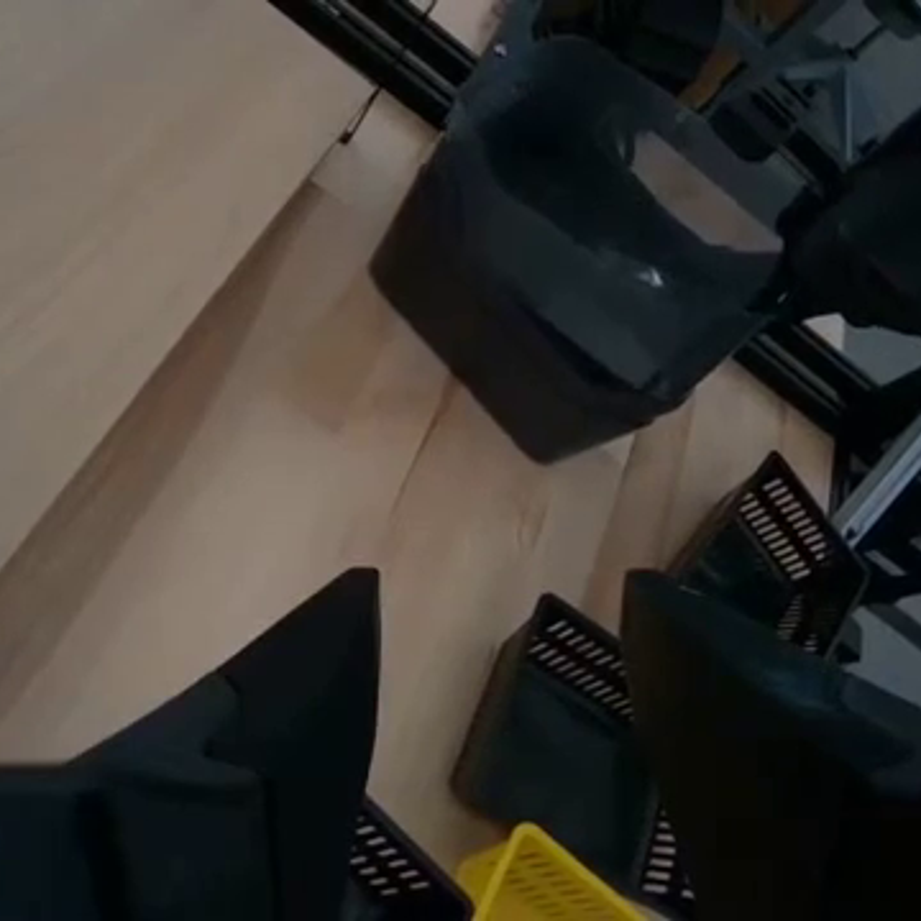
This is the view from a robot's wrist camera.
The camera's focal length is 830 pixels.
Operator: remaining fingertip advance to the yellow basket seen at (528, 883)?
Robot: 20.9 cm.
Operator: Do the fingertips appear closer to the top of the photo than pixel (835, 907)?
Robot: Yes.
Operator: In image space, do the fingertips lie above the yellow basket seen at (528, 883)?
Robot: Yes.
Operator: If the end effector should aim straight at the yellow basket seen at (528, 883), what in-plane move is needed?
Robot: Right by 3.4 cm, then down by 26.9 cm.
